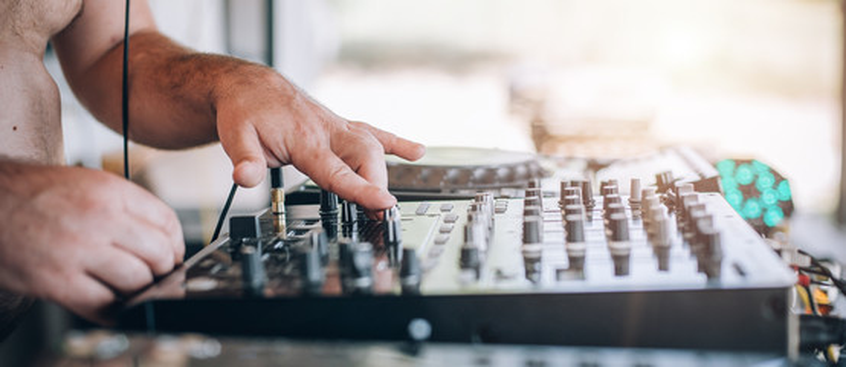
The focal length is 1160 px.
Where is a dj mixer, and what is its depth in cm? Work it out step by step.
Location: (490, 271)
Edge pixels: (129, 303), (788, 271)
Size in the image = √((788 - 129)² + (303 - 271)²) = 660 px
Real size ≈ 39.0 cm
Distance from the camera = focal length · real size / size in the image = 1160 · 39.0 / 660 = 68.5 cm
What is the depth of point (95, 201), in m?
0.706
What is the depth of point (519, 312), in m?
0.663
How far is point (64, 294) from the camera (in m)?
0.693
